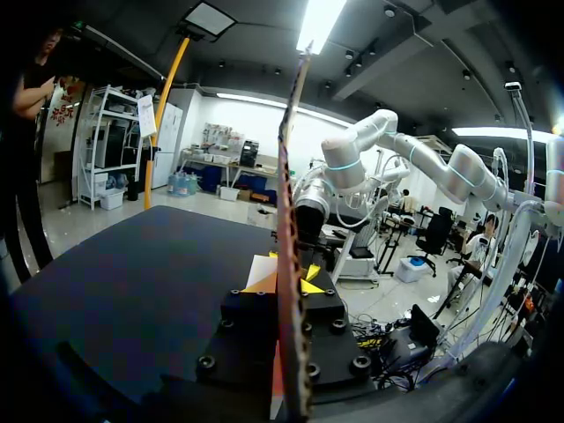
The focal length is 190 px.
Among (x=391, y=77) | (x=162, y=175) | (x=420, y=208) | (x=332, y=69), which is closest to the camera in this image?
(x=391, y=77)

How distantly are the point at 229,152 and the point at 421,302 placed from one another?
196.06 inches

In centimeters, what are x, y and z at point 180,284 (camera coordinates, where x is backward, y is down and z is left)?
(-30.9, 15.6, 20.7)

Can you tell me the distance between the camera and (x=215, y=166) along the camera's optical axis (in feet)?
13.744

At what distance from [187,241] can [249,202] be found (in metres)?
3.789

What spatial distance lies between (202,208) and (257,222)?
1.255 m

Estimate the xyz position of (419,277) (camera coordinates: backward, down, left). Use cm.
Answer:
(-196.2, 99.0, -190.0)

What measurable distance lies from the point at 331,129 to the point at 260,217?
360.5 cm

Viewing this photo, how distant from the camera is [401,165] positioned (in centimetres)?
124.8

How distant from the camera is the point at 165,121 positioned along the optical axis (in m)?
3.110

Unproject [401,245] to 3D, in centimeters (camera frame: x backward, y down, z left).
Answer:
(-348.1, 86.3, -262.1)

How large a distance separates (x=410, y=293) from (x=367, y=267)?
0.747 m

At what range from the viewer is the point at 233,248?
52.1 centimetres

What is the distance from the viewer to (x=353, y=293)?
161.5 centimetres

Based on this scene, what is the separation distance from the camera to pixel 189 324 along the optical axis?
224mm

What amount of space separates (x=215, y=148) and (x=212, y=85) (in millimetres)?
1727

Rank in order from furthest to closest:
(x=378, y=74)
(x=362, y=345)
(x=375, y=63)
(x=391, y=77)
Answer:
(x=391, y=77), (x=378, y=74), (x=375, y=63), (x=362, y=345)

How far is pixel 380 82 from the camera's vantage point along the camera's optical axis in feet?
9.480

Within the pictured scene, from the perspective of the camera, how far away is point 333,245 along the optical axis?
209.4 cm

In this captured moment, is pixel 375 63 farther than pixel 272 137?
No

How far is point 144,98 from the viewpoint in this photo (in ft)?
2.255

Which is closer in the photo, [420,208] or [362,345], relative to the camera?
[362,345]

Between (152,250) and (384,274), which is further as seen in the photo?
(384,274)
